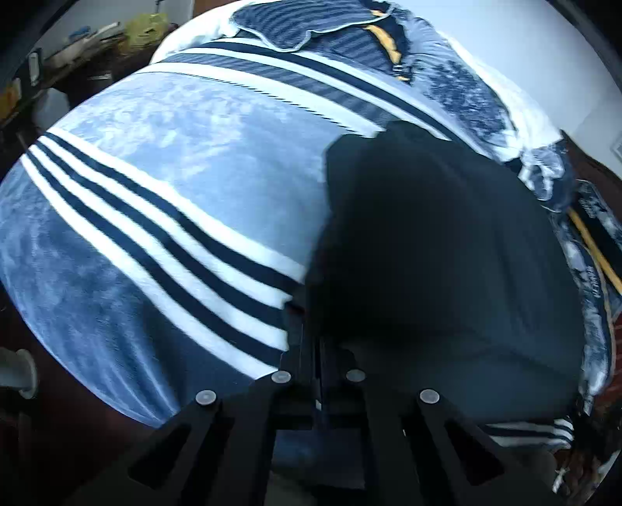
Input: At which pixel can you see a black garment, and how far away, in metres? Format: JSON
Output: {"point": [435, 241], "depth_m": 0.149}
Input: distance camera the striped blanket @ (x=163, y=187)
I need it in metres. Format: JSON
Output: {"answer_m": 0.174}
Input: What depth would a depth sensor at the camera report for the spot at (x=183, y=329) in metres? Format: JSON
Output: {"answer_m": 0.135}
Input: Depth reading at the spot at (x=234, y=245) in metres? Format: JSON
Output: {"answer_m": 0.173}
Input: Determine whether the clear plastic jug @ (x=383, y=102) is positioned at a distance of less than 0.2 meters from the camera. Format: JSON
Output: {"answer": null}
